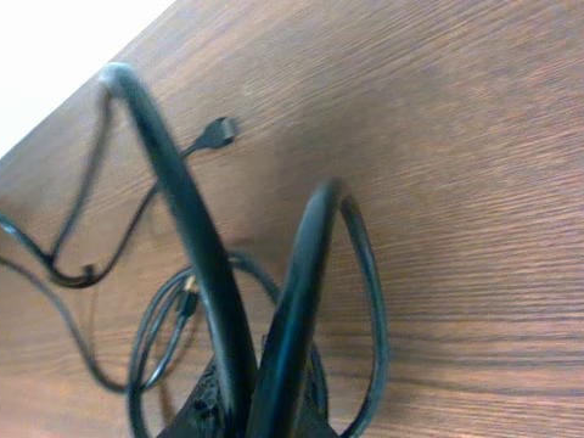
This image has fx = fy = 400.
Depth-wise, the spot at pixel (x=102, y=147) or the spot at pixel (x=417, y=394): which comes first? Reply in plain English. The spot at pixel (x=417, y=394).
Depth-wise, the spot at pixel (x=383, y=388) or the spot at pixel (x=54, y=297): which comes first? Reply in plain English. The spot at pixel (x=383, y=388).
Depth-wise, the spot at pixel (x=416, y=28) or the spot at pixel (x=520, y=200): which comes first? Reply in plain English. The spot at pixel (x=520, y=200).
